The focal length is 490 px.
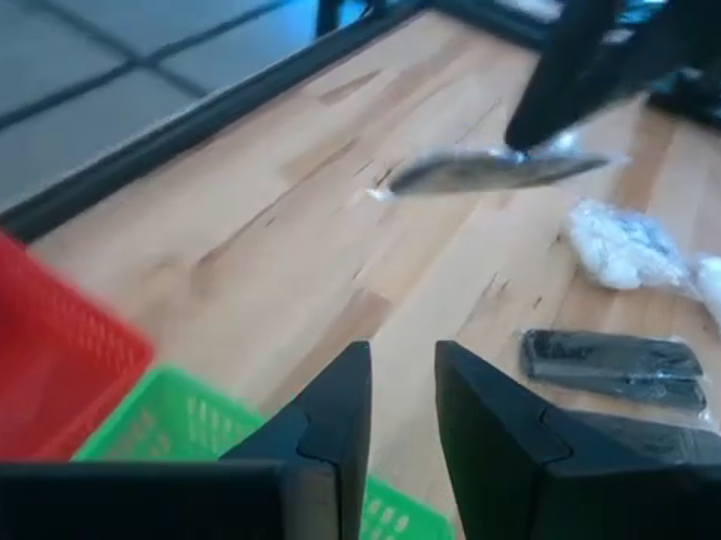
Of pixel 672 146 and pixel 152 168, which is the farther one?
pixel 672 146

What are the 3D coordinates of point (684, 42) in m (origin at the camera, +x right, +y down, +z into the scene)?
(0.091, -0.064, 0.135)

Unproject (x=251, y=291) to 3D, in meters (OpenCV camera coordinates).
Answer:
(-0.074, 0.015, 0.333)

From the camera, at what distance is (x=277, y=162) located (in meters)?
0.423

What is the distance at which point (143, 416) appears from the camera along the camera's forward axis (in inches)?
8.80

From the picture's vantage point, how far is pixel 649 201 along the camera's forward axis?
1.512ft

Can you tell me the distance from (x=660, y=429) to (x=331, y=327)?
22.0 centimetres

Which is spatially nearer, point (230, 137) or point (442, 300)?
point (442, 300)

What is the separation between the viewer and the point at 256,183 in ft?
1.321

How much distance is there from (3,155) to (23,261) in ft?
5.621

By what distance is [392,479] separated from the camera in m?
0.265

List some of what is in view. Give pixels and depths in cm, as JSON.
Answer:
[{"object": "tube", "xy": [497, 171], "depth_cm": 17.1}]

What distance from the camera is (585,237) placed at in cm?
38.2

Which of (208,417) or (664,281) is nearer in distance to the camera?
(208,417)

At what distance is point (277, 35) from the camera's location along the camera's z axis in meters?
2.334

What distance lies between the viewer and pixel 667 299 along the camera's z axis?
0.380 meters

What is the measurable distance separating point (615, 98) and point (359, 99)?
387 mm

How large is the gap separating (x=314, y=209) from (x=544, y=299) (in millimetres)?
191
